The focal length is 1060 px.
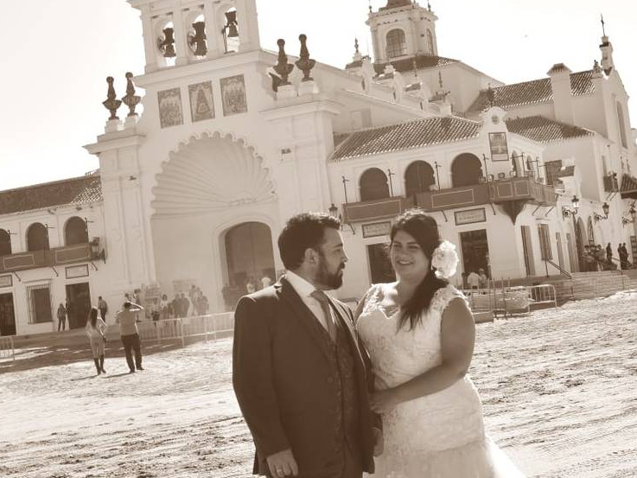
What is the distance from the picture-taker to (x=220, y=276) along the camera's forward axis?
145 ft

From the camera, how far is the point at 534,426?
9.80 metres

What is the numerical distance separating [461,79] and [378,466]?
55729mm

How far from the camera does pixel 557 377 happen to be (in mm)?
13643

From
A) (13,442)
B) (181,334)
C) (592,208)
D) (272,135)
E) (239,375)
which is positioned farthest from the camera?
(592,208)

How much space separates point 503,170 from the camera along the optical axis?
3892cm

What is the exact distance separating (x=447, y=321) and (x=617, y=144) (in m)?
54.8

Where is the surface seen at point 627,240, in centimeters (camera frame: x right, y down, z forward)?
(1630, 9, 5603)

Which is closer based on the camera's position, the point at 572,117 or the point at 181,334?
the point at 181,334

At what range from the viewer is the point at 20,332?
45.6 m

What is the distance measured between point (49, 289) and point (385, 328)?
42.1 meters

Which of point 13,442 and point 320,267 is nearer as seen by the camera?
point 320,267

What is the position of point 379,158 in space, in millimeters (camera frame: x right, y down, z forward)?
(2290, -3043, 40173)

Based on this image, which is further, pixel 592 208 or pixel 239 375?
pixel 592 208

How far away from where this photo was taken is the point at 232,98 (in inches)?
1662

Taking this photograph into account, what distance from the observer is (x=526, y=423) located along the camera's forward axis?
10.0 metres

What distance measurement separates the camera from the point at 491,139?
127 ft

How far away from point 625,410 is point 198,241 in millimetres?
35466

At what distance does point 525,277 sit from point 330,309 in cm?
3459

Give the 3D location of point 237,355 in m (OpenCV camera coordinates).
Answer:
(-0.35, 0.50, 4.55)

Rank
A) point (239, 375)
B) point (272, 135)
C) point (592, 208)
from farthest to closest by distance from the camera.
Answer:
1. point (592, 208)
2. point (272, 135)
3. point (239, 375)

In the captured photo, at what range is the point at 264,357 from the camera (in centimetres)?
446

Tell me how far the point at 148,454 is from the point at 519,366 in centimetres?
704
